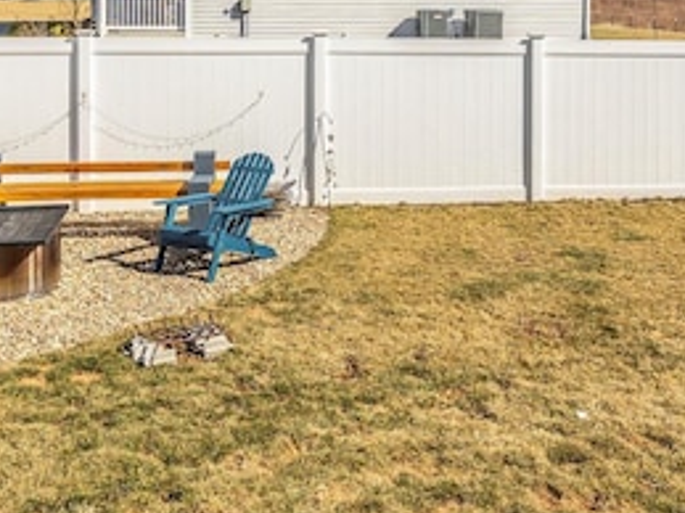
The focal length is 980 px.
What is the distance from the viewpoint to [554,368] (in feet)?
19.6

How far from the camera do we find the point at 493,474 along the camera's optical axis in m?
4.61

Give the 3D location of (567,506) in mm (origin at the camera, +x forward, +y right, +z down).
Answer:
(4308, 980, 1077)

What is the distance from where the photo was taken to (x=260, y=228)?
987 cm

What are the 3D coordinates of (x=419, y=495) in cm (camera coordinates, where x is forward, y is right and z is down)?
(440, 34, 105)

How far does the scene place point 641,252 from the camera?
8.89 m

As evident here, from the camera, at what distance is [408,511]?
4256 mm

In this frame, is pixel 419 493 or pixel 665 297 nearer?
pixel 419 493

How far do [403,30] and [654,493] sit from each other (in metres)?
18.6

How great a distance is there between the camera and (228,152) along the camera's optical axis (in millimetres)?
10545

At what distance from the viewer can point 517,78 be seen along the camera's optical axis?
10.7 m

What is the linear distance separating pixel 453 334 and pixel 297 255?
2.54m

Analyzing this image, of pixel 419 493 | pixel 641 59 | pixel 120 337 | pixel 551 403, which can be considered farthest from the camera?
pixel 641 59

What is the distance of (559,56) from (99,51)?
4988 mm

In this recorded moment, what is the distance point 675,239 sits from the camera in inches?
369

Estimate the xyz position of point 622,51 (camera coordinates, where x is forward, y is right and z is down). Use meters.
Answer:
(10.84, 3.18, -2.32)

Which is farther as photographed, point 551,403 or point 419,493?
point 551,403

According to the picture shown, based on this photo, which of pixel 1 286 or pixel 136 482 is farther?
pixel 1 286

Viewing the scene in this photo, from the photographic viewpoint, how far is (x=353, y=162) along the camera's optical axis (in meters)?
10.8

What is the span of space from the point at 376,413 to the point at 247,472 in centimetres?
93

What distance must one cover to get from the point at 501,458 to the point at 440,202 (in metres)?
6.42

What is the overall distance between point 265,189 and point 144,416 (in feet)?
15.3

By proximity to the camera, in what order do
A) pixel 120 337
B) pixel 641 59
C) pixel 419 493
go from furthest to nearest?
pixel 641 59 > pixel 120 337 > pixel 419 493
